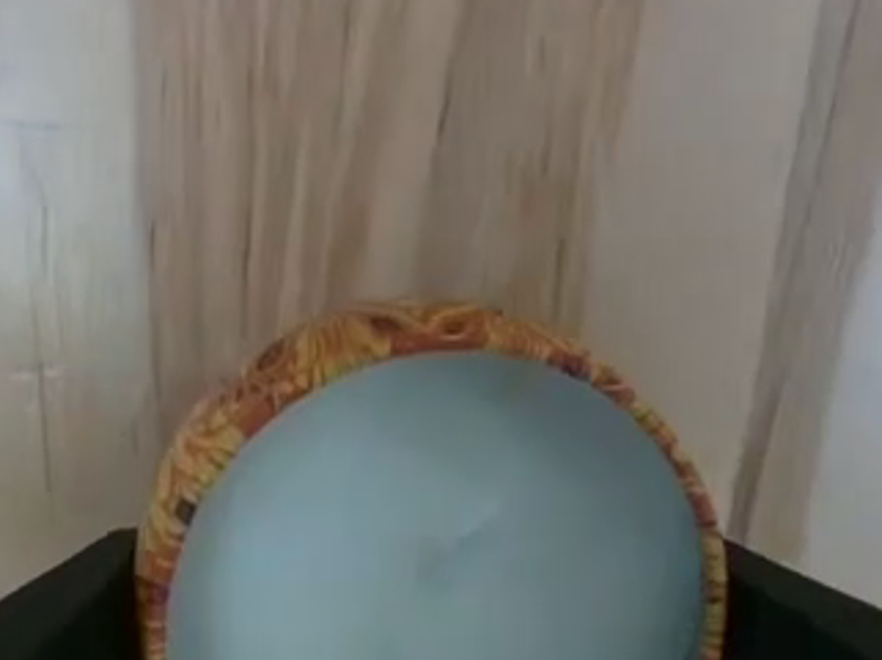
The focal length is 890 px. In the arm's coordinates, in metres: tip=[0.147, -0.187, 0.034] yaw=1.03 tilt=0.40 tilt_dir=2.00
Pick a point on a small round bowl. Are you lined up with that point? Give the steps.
Small round bowl: at (430, 603)
Spot straight below the gripper: (415, 584)
Offset right in the image ≈ -0.004 m
Offset up in the image ≈ 0.001 m
Image right, in the arm's axes = (cos(yaw), sin(yaw)) = (cos(1.03), sin(1.03)) = (0.515, 0.857)
Image up, in the arm's axes = (-sin(yaw), cos(yaw)) = (-0.857, 0.515)
Move = offset right * image right + offset up * image up = -0.004 * (0.515, 0.857) + 0.001 * (-0.857, 0.515) = (-0.003, -0.003) m
Goal = tip + move = (0.147, -0.187) + (-0.003, -0.003) = (0.144, -0.190) m
Distance to move = sqrt((-0.003)^2 + (-0.003)^2) = 0.004 m
Lined up (within 0.02 m)? 0.004 < 0.02, so yes
